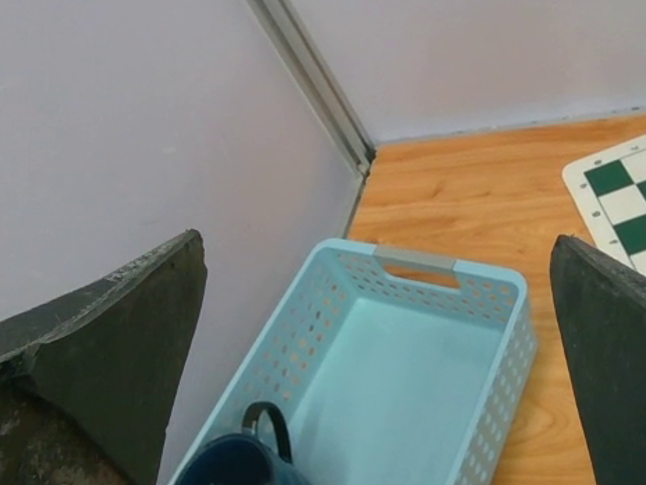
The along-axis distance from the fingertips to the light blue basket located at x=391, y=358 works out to 13.1 centimetres.
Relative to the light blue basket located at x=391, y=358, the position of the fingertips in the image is higher.
